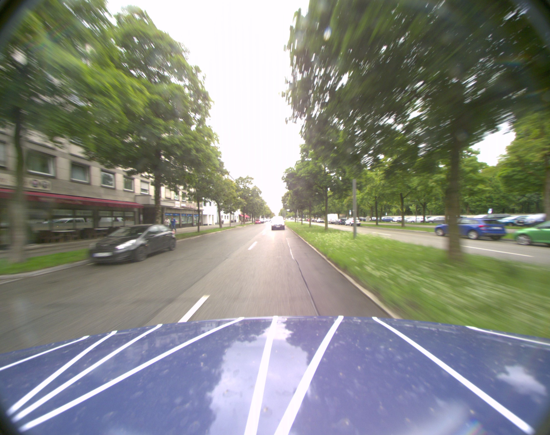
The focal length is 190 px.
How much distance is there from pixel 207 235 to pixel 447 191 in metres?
19.4

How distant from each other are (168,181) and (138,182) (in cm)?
772

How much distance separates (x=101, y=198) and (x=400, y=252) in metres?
21.0

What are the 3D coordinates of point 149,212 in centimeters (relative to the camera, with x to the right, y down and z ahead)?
(-1605, -93, 2447)

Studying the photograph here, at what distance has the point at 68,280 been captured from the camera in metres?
5.85

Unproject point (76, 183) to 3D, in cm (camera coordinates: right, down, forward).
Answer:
(-1428, -260, 1384)

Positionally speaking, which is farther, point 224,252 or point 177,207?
point 177,207

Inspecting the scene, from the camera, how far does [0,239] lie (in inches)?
410

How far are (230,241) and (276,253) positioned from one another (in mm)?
6685

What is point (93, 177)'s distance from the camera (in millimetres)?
15088

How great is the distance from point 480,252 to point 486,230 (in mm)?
5916

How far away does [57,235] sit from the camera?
1237 centimetres

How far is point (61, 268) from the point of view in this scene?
22.6 ft

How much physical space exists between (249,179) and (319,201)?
2912 cm

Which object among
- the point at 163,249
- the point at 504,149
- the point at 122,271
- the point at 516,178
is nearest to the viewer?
the point at 122,271

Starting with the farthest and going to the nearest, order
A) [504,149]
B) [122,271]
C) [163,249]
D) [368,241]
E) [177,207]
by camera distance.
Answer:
[177,207]
[504,149]
[368,241]
[163,249]
[122,271]

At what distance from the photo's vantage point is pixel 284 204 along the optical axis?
47536 millimetres

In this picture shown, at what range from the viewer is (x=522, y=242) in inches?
421

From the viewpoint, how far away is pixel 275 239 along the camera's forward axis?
1475 cm

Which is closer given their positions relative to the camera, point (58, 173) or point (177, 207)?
point (58, 173)

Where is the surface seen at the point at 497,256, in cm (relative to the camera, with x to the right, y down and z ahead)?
(927, 155, 807)

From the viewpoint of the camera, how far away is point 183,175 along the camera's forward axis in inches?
626

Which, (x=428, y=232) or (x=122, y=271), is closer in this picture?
(x=122, y=271)
